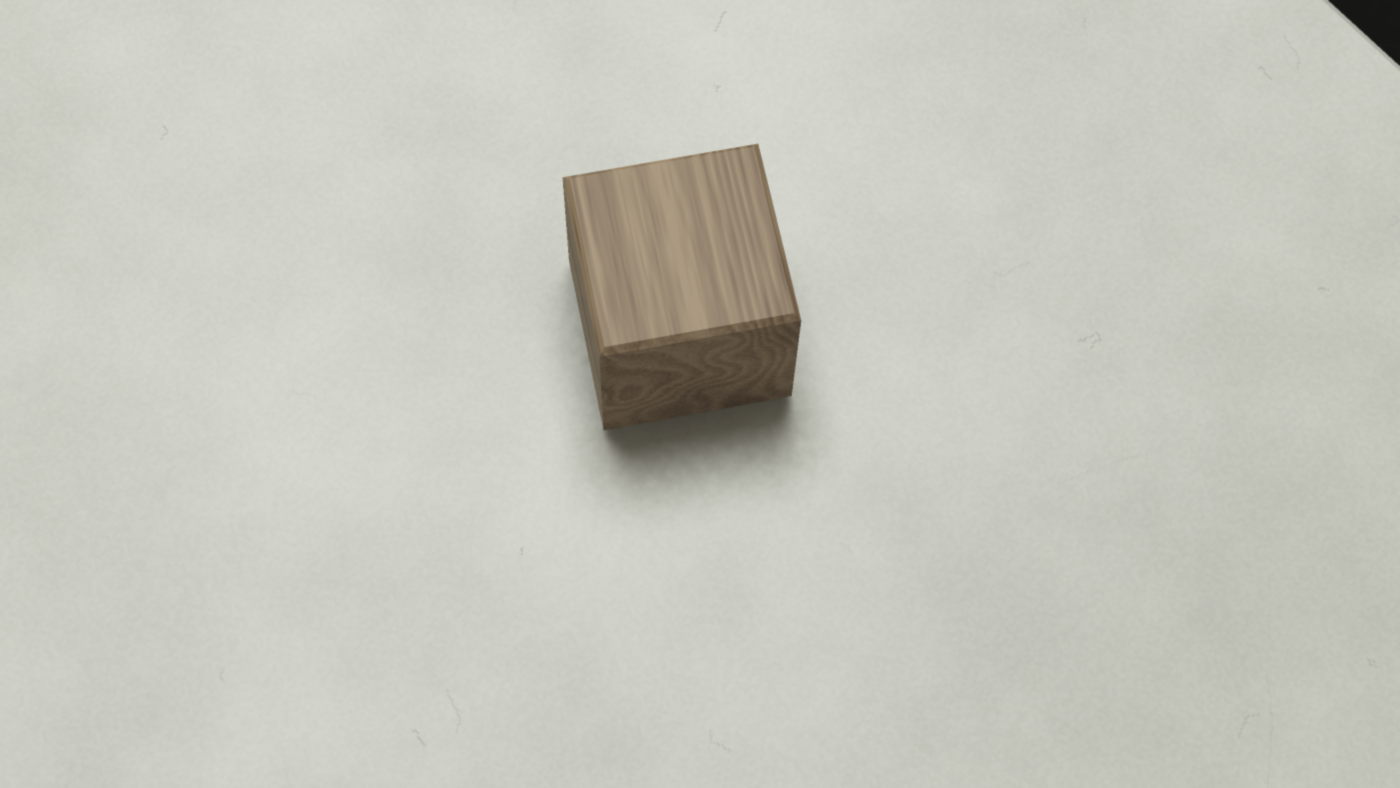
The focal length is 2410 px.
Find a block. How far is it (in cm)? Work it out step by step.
Location: (681, 286)
Edges: (661, 160), (707, 411)
Size in pixels = √((707 - 661)² + (411 - 160)²) = 255 px
Actual size ≈ 4.0 cm
Depth = focal length × actual size / size in pixels = 2410 × 4.0 / 255 = 37.8 cm
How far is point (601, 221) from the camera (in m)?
0.351
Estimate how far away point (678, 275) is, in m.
0.347
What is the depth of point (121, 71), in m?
0.393
